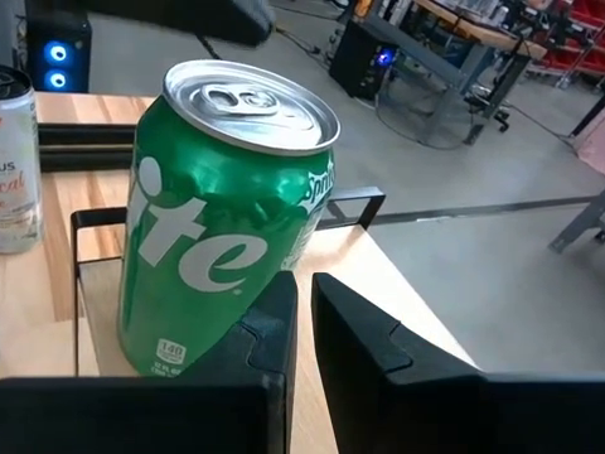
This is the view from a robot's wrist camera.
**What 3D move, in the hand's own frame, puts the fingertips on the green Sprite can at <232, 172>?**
Left: 2.3 centimeters, then up: 3.0 centimeters, then forward: 1.5 centimeters

